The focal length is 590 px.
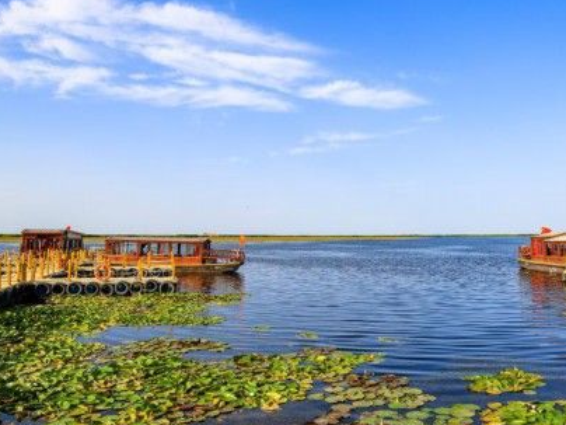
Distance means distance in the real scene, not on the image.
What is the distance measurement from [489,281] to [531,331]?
26.0 meters

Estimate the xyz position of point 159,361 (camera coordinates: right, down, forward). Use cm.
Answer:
(-345, 416, 1708)

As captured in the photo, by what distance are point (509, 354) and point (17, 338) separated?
54.8ft

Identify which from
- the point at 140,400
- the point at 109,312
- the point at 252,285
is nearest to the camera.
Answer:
the point at 140,400

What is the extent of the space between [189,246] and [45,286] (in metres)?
19.3

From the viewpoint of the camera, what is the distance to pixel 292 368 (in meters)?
16.2

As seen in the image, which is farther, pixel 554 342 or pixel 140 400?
pixel 554 342

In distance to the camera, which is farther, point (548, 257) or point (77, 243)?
point (77, 243)

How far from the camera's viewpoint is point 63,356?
17943 mm

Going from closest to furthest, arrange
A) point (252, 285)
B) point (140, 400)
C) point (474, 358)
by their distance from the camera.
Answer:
1. point (140, 400)
2. point (474, 358)
3. point (252, 285)

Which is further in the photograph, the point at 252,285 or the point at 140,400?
the point at 252,285

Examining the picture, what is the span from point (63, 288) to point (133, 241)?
14563 millimetres

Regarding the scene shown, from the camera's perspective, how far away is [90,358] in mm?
18262

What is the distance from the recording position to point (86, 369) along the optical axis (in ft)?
52.5

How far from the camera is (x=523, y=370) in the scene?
15879 millimetres

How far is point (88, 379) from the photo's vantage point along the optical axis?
49.1ft

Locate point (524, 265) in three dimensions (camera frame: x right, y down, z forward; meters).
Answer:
(24.86, 5.52, 59.70)

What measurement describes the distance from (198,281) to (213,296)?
522 inches

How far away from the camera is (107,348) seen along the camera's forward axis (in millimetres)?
19958

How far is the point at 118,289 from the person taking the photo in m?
38.9

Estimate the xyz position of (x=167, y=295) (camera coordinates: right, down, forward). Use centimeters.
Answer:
(-707, 509, 3732)

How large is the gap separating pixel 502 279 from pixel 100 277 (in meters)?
31.8

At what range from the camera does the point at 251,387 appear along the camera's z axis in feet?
45.4
